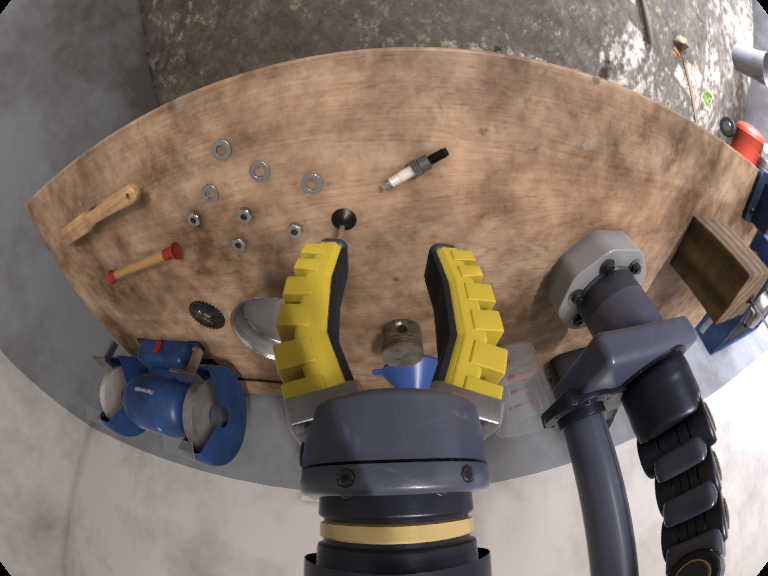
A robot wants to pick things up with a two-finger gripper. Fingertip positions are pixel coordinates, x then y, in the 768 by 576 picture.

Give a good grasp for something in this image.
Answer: [[286, 212], [303, 243]]

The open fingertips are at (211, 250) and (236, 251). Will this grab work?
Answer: No

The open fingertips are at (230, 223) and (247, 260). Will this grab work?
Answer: Yes

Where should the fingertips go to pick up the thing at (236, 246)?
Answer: [[227, 242], [254, 242]]

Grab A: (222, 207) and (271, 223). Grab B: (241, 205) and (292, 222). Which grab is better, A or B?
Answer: A

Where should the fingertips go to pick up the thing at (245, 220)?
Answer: [[232, 203], [260, 224]]

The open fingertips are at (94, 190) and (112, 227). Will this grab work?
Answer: Yes

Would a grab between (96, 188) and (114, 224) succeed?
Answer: Yes

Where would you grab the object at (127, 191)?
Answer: [[92, 195], [108, 223]]

